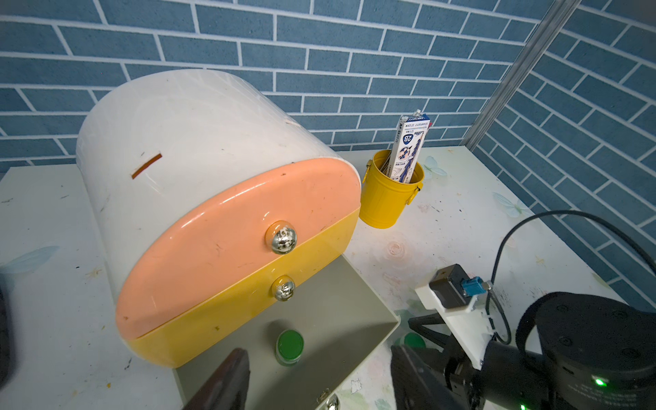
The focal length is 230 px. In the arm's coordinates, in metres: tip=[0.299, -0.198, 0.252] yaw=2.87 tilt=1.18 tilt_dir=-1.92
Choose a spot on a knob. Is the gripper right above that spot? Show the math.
Knob: at (281, 234)
Spot straight below the gripper: (283, 403)
Gap right in the image ≈ -0.023 m
Gap up in the image ≈ 0.075 m
Image right, in the arm's axes = (cos(yaw), sin(yaw)) = (cos(2.87), sin(2.87)) = (-0.963, 0.268)
Image up, in the arm's axes = (-sin(yaw), cos(yaw)) = (-0.268, -0.963)
Move = gap right × image right + gap up × image up = -0.023 × (-0.963, 0.268) + 0.075 × (-0.268, -0.963) = (0.002, -0.078) m
Target = tip + move = (0.299, -0.198) + (0.002, -0.078) = (0.301, -0.276) m
Length of the move = √(0.002² + (-0.078)²) = 0.078 m
Lined up (within 0.02 m)? 0.078 ≥ 0.02, so no
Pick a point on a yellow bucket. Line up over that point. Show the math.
Yellow bucket: at (386, 197)
Spot straight below the gripper: (283, 403)
Gap right in the image ≈ 0.156 m
Gap up in the image ≈ 0.280 m
Image right, in the arm's axes = (cos(yaw), sin(yaw)) = (cos(2.87), sin(2.87)) = (-0.963, 0.268)
Image up, in the arm's axes = (-sin(yaw), cos(yaw)) = (-0.268, -0.963)
Move = gap right × image right + gap up × image up = 0.156 × (-0.963, 0.268) + 0.280 × (-0.268, -0.963) = (-0.225, -0.228) m
Target = tip + move = (0.299, -0.198) + (-0.225, -0.228) = (0.074, -0.426) m
Length of the move = √((-0.225)² + (-0.228)²) = 0.320 m
Lined up already (within 0.02 m)? 0.320 ≥ 0.02, so no
